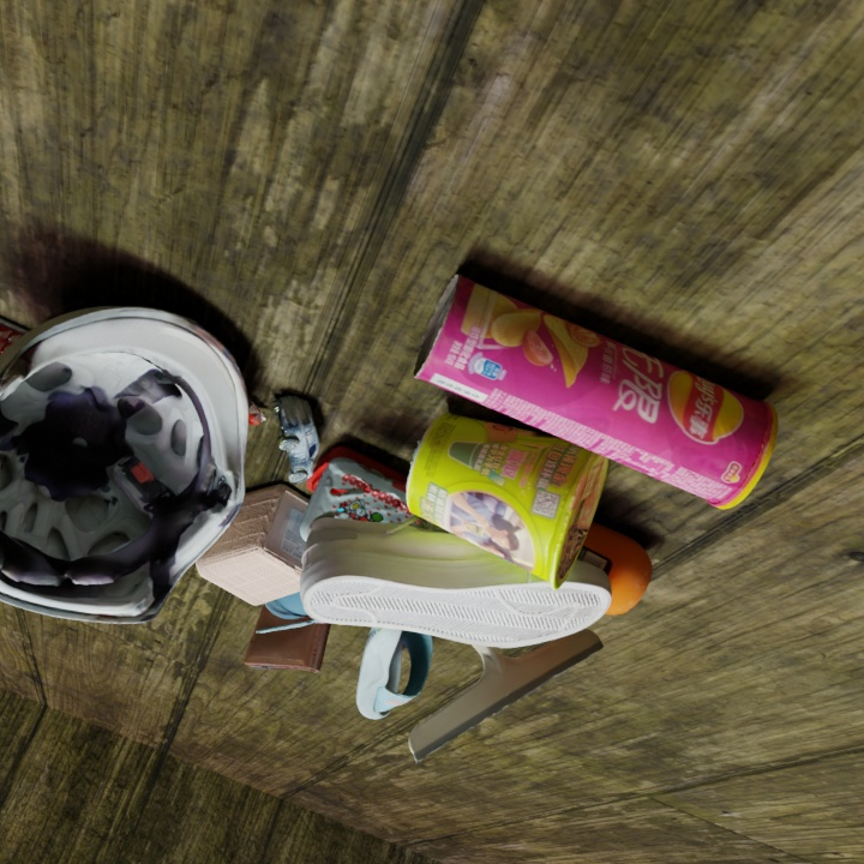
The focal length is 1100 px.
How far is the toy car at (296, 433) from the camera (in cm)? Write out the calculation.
Edge pixels: (292, 394), (304, 483)
True span ≈ 7.5 cm
Span in pixels = sqrt((304 - 292)^2 + (483 - 394)^2) = 90 px
Distance from the camera = focal length * true span / span in pixels = 1100 * 7.5 / 90 = 91.7 cm
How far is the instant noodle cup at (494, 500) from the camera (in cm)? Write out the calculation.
Edge pixels: (415, 450), (591, 526)
True span ≈ 13.9 cm
Span in pixels = sqrt((591 - 415)^2 + (526 - 450)^2) = 192 px
Distance from the camera = focal length * true span / span in pixels = 1100 * 13.9 / 192 = 79.6 cm
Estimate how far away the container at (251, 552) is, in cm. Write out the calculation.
Edge pixels: (304, 497), (232, 595)
True span ≈ 12.0 cm
Span in pixels = sqrt((304 - 232)^2 + (595 - 497)^2) = 122 px
Distance from the camera = focal length * true span / span in pixels = 1100 * 12.0 / 122 = 108.2 cm
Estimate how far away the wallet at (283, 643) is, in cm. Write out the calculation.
Edge pixels: (251, 635), (324, 655)
True span ≈ 8.8 cm
Span in pixels = sqrt((324 - 251)^2 + (655 - 635)^2) = 76 px
Distance from the camera = focal length * true span / span in pixels = 1100 * 8.8 / 76 = 127.4 cm
